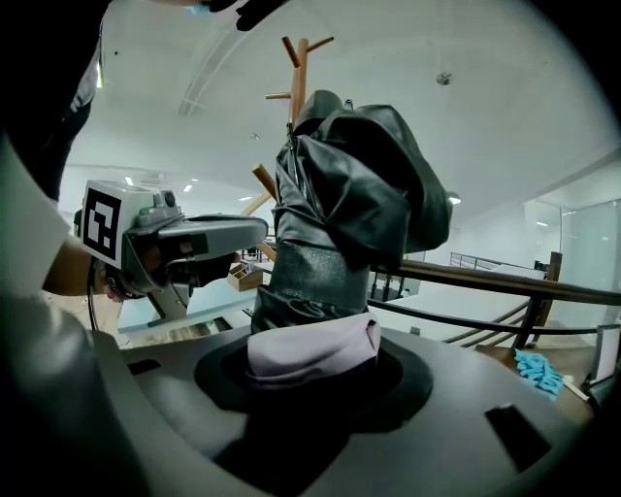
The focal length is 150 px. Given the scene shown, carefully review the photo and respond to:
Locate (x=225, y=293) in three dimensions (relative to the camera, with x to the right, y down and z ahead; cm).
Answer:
(-45.8, 23.9, 69.9)

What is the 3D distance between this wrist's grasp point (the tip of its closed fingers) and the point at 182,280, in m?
0.136

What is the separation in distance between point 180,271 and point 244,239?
0.092 m

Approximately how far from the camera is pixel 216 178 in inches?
128.73

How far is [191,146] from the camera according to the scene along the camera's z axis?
2201 millimetres

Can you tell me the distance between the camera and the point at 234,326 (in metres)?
1.342

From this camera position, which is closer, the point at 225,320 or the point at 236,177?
the point at 225,320

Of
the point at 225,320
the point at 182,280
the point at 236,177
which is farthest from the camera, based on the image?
the point at 236,177

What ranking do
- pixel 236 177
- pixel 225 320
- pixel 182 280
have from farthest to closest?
pixel 236 177 > pixel 225 320 > pixel 182 280

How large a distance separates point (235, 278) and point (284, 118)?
3309 millimetres

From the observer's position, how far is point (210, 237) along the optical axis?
0.367 ft

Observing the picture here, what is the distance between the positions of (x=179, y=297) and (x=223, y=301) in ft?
1.992

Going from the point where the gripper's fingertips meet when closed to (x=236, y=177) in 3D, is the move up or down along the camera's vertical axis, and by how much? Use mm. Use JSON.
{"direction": "up", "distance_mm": 2034}

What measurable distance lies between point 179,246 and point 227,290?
0.763 meters

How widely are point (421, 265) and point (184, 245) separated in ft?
2.338

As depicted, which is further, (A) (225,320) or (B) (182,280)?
(A) (225,320)

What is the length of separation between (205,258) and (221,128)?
12.499ft

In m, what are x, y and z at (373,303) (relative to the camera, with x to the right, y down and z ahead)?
(0.303, 0.269, 0.666)

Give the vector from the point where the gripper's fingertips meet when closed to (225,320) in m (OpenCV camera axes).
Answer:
(-0.980, 0.776, 1.340)

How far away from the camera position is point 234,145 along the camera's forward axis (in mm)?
2768

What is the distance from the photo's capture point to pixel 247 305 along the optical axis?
0.720 metres

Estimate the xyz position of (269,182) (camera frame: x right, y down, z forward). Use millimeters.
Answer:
(-62, -98, 199)

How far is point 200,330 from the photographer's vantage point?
48.46 inches

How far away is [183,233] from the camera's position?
101mm

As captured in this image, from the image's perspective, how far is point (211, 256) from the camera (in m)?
0.117
